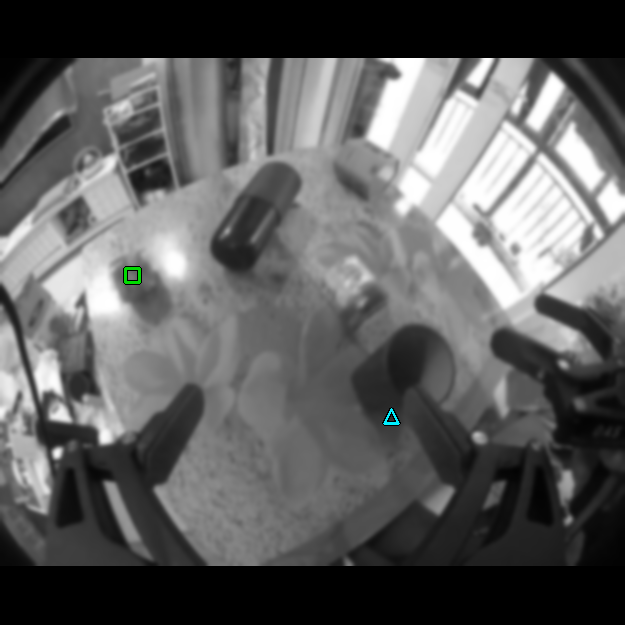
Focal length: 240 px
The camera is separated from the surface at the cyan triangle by 27 centimeters.
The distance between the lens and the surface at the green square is 24 centimeters.
